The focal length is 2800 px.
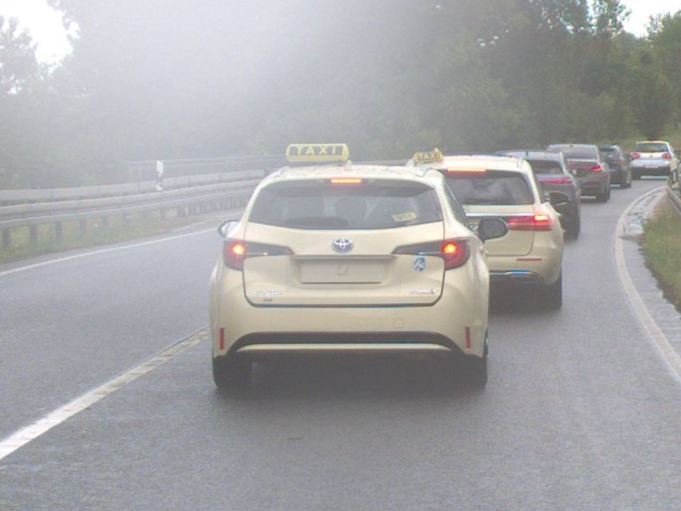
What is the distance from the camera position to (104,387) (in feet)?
60.2

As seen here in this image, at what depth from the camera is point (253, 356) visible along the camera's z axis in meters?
17.3

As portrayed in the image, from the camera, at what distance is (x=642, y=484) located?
12996mm

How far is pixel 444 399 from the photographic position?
17347 mm

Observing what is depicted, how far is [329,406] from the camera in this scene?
1720 cm

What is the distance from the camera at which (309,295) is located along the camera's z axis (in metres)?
17.0

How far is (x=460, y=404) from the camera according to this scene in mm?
17145

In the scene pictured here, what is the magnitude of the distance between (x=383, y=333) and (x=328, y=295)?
0.41m

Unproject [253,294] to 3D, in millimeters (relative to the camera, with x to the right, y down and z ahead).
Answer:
(-526, 237, 17094)

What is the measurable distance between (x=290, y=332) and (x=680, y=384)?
2.90 metres

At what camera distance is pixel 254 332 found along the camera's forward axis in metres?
17.1

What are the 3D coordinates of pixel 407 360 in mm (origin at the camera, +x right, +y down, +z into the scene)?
(410, 644, 17203)

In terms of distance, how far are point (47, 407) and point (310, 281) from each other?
1.76 m

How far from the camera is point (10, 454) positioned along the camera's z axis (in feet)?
46.0

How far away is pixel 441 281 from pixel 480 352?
0.50 m

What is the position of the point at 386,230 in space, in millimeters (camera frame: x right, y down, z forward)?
(276, -149, 16961)
